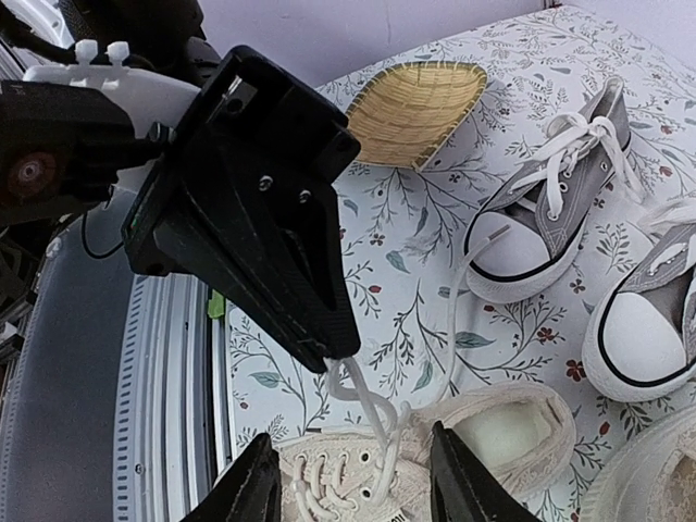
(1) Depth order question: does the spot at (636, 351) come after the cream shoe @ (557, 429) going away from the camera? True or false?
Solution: true
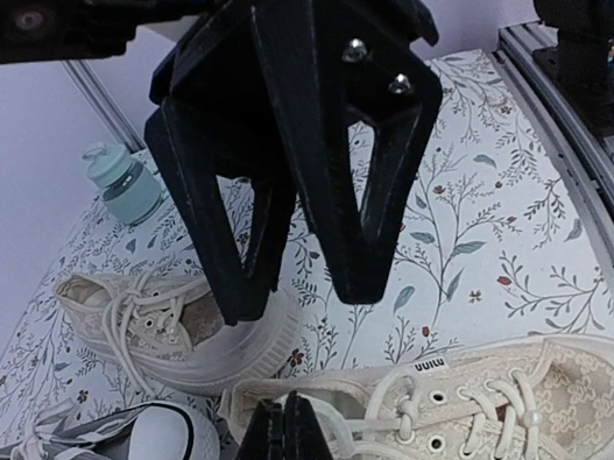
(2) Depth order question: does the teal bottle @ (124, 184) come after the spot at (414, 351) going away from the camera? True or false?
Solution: true
